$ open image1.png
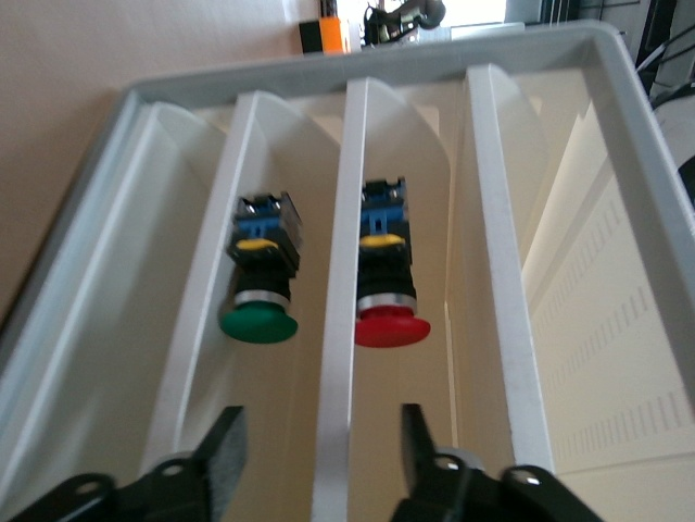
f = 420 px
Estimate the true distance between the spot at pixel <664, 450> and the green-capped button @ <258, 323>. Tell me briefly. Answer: Around 173mm, point to point.
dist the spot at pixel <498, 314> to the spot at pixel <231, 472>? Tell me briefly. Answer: I'd say 111mm.
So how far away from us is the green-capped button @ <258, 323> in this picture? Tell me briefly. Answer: Approximately 201mm.
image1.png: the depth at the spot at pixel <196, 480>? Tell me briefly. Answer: About 108mm.
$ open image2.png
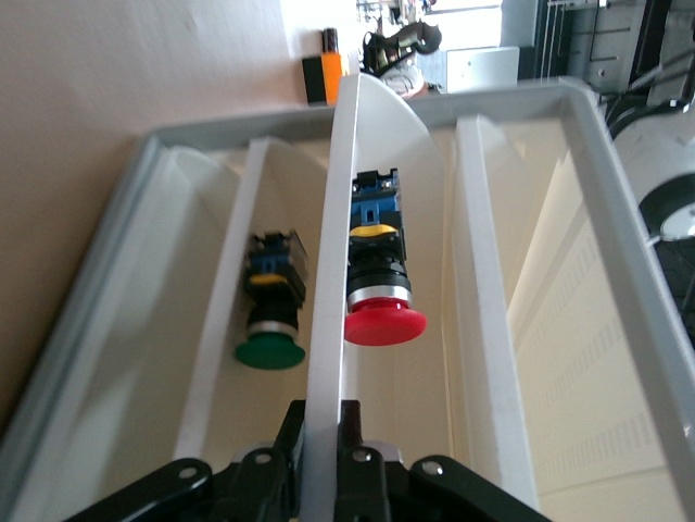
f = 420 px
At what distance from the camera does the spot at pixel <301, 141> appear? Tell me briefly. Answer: Close to 280mm.
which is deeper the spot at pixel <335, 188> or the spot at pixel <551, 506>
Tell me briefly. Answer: It's the spot at pixel <551, 506>.
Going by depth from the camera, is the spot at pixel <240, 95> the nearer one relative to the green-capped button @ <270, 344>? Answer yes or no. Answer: No
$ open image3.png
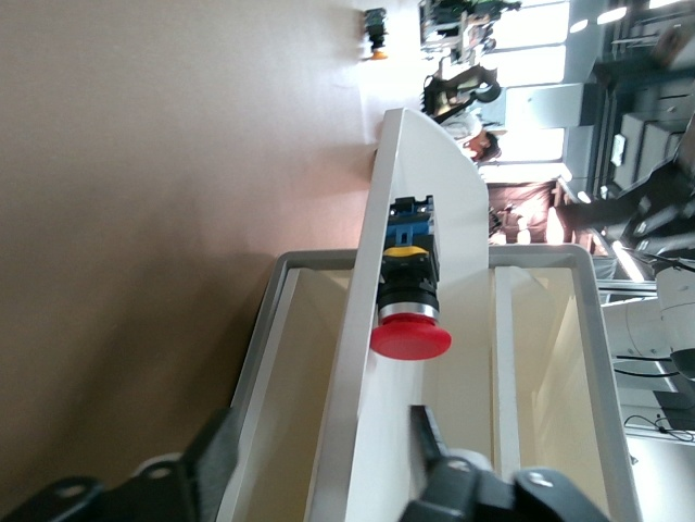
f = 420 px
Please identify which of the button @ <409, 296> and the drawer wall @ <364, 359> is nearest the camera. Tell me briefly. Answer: The drawer wall.
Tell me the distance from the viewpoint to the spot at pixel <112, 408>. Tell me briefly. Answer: Its depth is about 237mm.
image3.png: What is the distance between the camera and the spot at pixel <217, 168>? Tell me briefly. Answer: 332mm, roughly.
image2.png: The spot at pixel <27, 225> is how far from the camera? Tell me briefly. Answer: Roughly 204mm from the viewpoint.
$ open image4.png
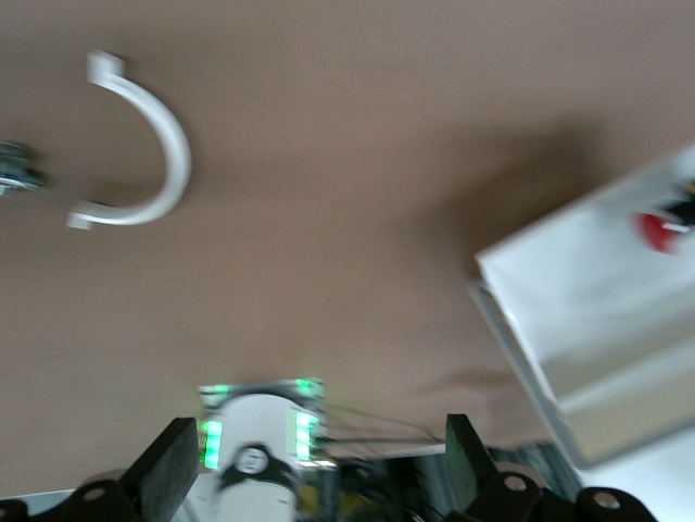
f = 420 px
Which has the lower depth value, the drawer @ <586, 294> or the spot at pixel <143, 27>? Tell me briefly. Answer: I'd say the spot at pixel <143, 27>.
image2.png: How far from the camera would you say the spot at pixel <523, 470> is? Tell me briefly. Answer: 154mm.
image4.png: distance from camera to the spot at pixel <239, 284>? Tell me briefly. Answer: Estimated at 571mm.
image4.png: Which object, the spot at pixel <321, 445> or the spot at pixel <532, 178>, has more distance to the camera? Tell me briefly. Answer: The spot at pixel <321, 445> is further away.
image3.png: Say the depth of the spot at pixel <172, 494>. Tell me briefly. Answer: Close to 101mm.
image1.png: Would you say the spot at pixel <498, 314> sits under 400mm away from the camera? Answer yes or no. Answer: Yes
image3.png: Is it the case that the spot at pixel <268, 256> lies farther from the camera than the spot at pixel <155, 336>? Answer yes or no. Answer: Yes
